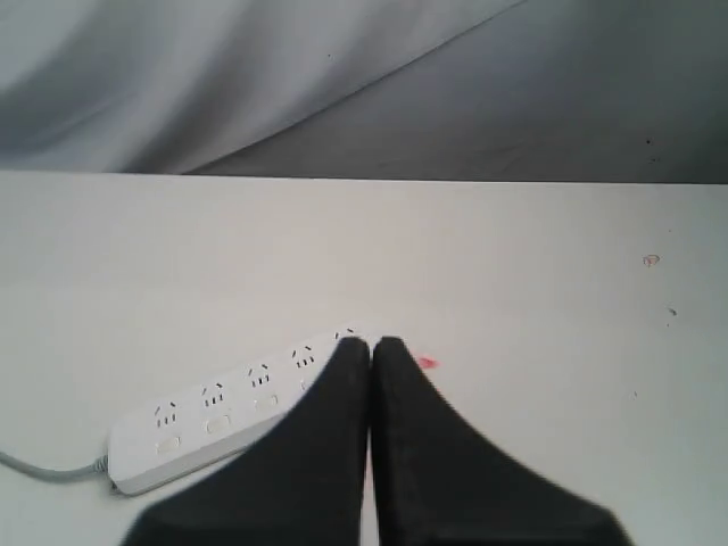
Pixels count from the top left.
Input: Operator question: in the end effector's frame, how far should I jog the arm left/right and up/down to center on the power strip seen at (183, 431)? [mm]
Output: Go 149 mm to the left and 235 mm down.
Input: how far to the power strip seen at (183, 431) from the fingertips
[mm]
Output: approx 403 mm
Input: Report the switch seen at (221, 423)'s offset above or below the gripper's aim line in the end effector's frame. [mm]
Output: The up/down move of the end effector in its own frame that lines it up with the switch seen at (221, 423) is 228 mm down.
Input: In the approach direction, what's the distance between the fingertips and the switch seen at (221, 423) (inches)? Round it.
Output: It's 12 in.
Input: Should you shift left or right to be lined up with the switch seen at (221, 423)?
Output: Left, I think.
